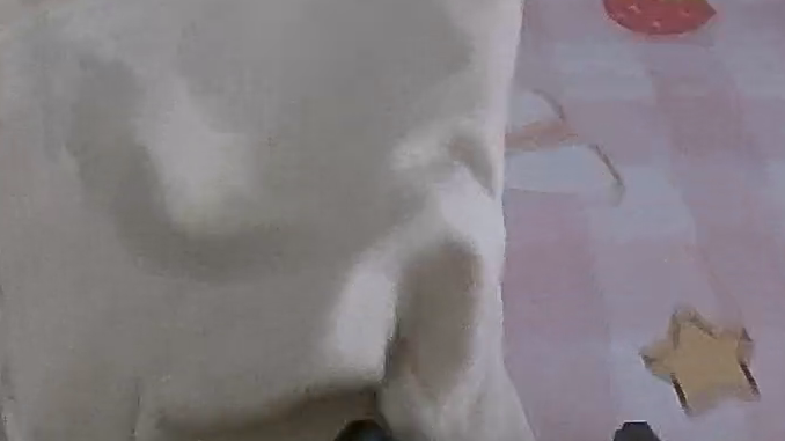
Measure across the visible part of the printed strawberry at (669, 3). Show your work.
Physical size ≈ 3.7 cm
Endpoints: (602, 3), (710, 3)
Size in the image = 710 - 602 = 108 px
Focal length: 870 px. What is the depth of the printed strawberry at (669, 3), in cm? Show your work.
Distance from the camera = focal length * physical size / size in the image = 870 * 3.7 / 108 = 29.8 cm
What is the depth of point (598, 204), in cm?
22.3
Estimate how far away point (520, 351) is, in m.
0.20
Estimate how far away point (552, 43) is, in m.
0.27
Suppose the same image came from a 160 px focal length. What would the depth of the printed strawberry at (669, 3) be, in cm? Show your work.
Distance from the camera = focal length * physical size / size in the image = 160 * 3.7 / 108 = 5.5 cm
